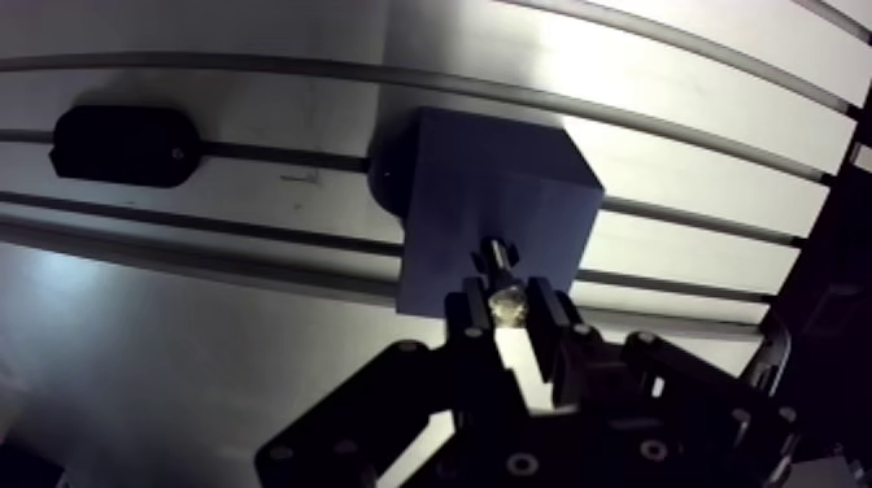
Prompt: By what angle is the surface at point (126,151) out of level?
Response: 12°.

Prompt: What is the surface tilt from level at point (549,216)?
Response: 3°.

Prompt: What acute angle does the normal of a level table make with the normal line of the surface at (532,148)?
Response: 89°.

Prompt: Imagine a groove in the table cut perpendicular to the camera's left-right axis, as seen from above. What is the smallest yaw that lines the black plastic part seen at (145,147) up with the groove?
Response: 79°.

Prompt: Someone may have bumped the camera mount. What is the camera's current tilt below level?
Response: 59°.

